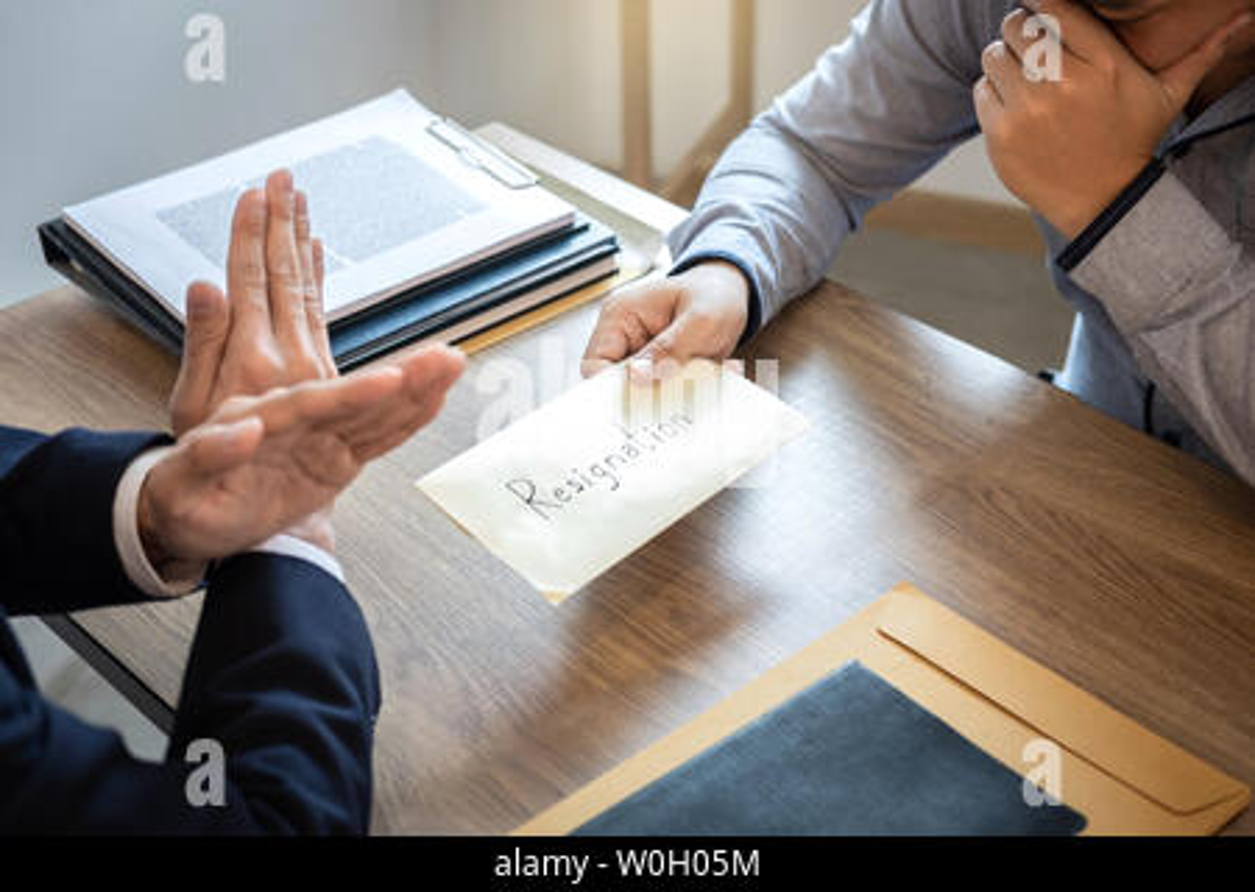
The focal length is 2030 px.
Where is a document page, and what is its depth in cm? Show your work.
Location: (355, 210)
Endpoints: (76, 227), (567, 204)
Size in pixels = √((567 - 76)² + (227 - 204)²) = 492 px
Physical size ≈ 28.3 cm
Depth = focal length × physical size / size in pixels = 2030 × 28.3 / 492 = 116.8 cm
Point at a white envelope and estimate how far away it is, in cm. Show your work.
Location: (609, 469)
Endpoints: (461, 525), (782, 402)
Size in pixels = √((782 - 461)² + (525 - 402)²) = 344 px
Physical size ≈ 17.0 cm
Depth = focal length × physical size / size in pixels = 2030 × 17.0 / 344 = 100.3 cm
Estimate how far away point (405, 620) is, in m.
0.958
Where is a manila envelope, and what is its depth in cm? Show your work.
Location: (974, 709)
Endpoints: (522, 826), (1248, 793)
Size in pixels = √((1248 - 522)² + (826 - 793)²) = 727 px
Physical size ≈ 32.1 cm
Depth = focal length × physical size / size in pixels = 2030 × 32.1 / 727 = 89.6 cm
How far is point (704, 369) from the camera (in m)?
1.069
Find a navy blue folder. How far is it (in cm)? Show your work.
Location: (375, 319)
Endpoints: (62, 274), (592, 280)
Size in pixels = √((592 - 62)² + (280 - 274)²) = 530 px
Physical size ≈ 29.9 cm
Depth = focal length × physical size / size in pixels = 2030 × 29.9 / 530 = 114.5 cm
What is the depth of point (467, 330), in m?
1.136
